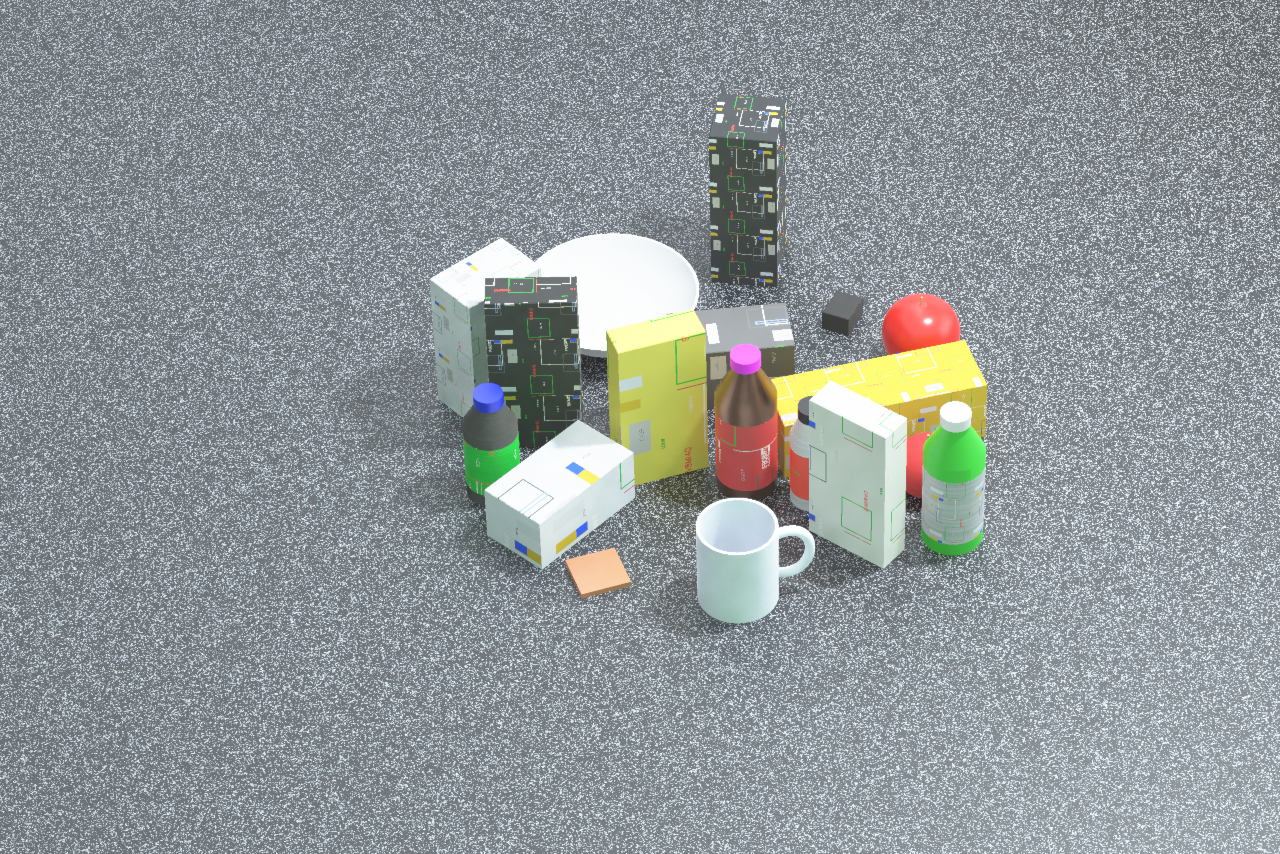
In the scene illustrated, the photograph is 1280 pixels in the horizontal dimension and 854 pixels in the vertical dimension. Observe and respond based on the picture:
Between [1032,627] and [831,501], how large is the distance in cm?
23.3

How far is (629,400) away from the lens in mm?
4449

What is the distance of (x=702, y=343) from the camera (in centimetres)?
443.2

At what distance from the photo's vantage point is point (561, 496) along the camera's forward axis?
14.531 feet

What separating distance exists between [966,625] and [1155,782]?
0.875ft

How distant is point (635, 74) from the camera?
16.462 ft

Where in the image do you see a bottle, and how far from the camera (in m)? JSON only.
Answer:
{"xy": [746, 428], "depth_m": 4.440}

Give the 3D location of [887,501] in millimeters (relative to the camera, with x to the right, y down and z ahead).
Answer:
(239, 72, 4375)

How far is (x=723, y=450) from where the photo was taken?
4.474 metres

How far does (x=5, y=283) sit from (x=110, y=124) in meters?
0.279

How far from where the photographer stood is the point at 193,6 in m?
5.129

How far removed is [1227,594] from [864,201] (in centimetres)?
68.9

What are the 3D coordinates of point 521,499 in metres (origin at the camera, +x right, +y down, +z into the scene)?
(-0.116, 0.071, 4.427)

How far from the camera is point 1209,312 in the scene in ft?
15.421

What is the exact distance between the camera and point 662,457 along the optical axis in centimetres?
451.5

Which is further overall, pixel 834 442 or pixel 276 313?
pixel 276 313

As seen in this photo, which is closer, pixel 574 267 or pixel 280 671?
pixel 280 671
